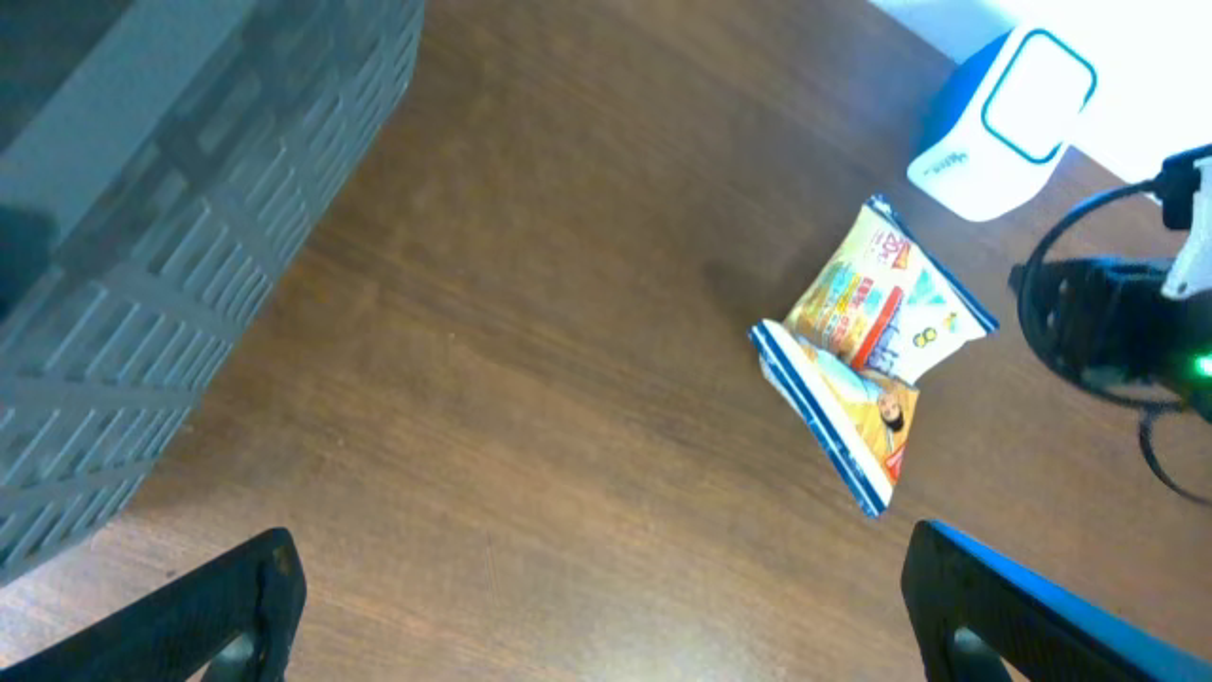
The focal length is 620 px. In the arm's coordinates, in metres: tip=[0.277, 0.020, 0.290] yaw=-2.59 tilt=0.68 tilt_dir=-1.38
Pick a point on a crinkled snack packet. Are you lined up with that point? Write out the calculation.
Crinkled snack packet: pixel (885, 313)
Going straight down, the gripper lands at: (469, 477)
Gap right in the picture ≈ 0.266 m
Gap up in the picture ≈ 0.111 m
Picture right, in the arm's axes = (cos(yaw), sin(yaw)) = (cos(-2.59), sin(-2.59)) = (-0.852, -0.524)
Picture up, in the arm's axes = (-sin(yaw), cos(yaw)) = (0.524, -0.852)
Move = gap right × picture right + gap up × picture up = 0.266 × (-0.852, -0.524) + 0.111 × (0.524, -0.852) = (-0.168, -0.234) m
New position = tip + move = (0.277, 0.020) + (-0.168, -0.234) = (0.109, -0.214) m
Distance to move = √((-0.168)² + (-0.234)²) = 0.288 m
Lined up (within 0.02 m)? 0.288 ≥ 0.02, so no
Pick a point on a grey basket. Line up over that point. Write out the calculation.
Grey basket: pixel (216, 120)
Going straight down, the gripper lands at: (469, 477)
Gap right in the picture ≈ -0.088 m
Gap up in the picture ≈ 0.105 m
Picture right, in the arm's axes = (cos(yaw), sin(yaw)) = (cos(-2.59), sin(-2.59)) = (-0.852, -0.524)
Picture up, in the arm's axes = (-sin(yaw), cos(yaw)) = (0.524, -0.852)
Move = gap right × picture right + gap up × picture up = -0.088 × (-0.852, -0.524) + 0.105 × (0.524, -0.852) = (0.130, -0.043) m
New position = tip + move = (0.277, 0.020) + (0.130, -0.043) = (0.407, -0.023) m
Distance to move = √(0.130² + (-0.043)²) = 0.137 m
Lined up before the move (within 0.02 m)? 0.137 ≥ 0.02, so no
